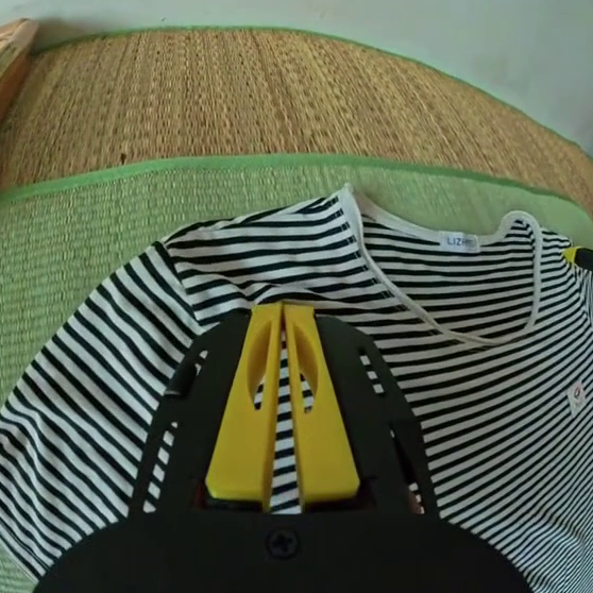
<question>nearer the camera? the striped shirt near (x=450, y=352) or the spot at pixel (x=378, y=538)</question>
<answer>The spot at pixel (x=378, y=538)</answer>
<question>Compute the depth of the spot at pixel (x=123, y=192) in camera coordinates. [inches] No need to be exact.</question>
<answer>9 inches</answer>
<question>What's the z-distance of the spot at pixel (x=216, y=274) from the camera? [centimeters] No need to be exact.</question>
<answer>22 centimeters</answer>
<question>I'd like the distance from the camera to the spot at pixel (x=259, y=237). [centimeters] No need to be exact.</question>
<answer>24 centimeters</answer>
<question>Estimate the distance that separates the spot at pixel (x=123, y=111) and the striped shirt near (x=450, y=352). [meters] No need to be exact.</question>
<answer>0.42 meters</answer>
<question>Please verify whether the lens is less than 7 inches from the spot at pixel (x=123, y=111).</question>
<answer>No</answer>
